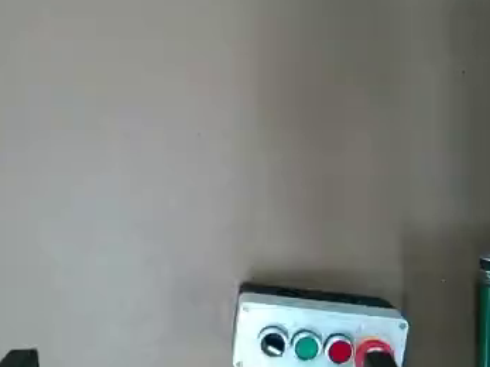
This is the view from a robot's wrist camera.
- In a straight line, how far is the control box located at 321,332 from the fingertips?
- 412mm.
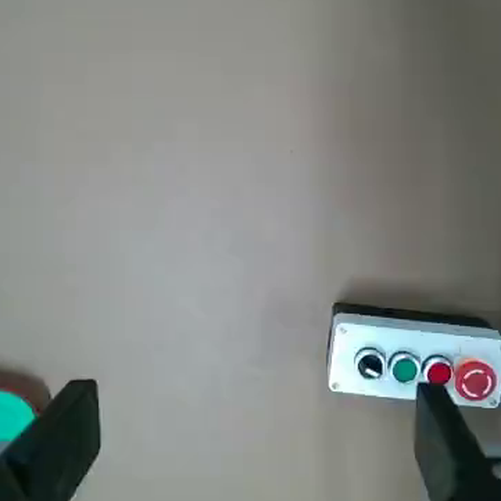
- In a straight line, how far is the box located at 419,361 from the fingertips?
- 399mm.
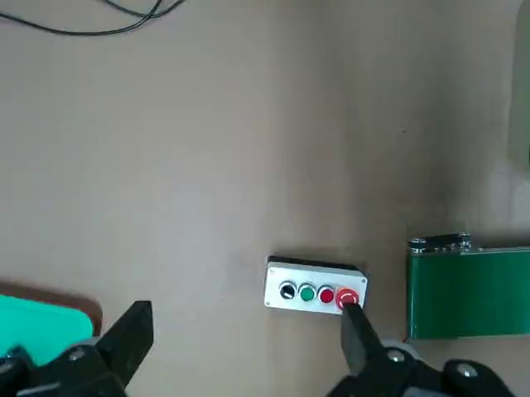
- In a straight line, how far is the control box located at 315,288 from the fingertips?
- 407mm.
